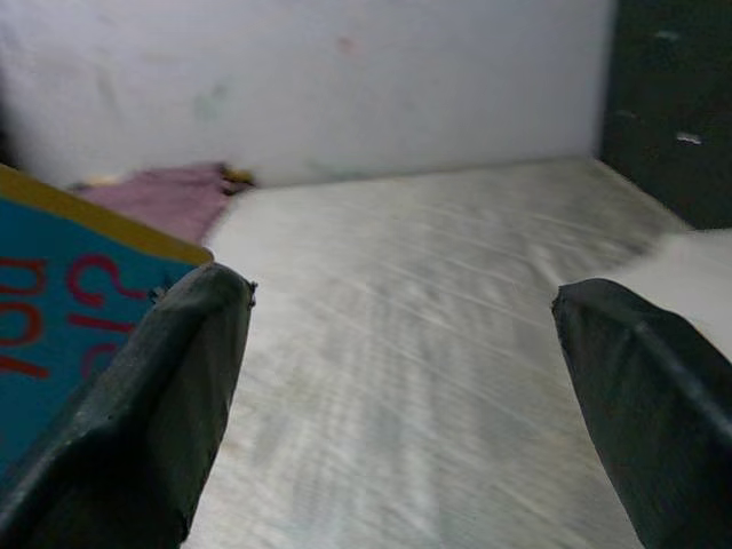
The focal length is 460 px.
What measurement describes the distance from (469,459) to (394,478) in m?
0.093

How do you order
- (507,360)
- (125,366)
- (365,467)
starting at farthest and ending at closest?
(507,360), (365,467), (125,366)

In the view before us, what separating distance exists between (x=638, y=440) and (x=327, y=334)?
73.7cm

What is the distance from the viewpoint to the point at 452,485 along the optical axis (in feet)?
1.735

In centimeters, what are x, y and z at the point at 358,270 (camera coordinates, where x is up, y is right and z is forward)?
(0.1, -1.1, 97.0)

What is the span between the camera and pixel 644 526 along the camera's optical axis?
74 mm

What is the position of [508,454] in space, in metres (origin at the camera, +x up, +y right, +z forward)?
(-0.217, 0.171, 0.556)

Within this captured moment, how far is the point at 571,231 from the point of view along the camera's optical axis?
3.279 ft

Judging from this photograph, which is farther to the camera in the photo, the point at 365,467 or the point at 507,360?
the point at 507,360

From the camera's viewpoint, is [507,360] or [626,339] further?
[507,360]

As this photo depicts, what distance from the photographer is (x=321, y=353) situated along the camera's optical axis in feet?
2.475

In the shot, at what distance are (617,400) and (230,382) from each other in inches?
2.71

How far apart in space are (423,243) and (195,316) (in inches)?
38.69

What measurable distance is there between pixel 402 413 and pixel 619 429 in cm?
57.3

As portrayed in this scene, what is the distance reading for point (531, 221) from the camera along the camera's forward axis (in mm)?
1064

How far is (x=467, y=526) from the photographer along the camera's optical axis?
487 mm

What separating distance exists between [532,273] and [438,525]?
0.527 m

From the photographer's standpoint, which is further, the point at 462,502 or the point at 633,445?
the point at 462,502

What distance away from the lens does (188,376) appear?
0.067 meters

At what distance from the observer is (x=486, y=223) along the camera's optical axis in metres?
1.081

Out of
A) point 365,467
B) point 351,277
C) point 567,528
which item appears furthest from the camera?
point 351,277

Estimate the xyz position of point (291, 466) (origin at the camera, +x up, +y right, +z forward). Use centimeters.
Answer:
(-23.9, -8.9, 57.8)

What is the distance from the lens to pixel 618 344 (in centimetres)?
7.7
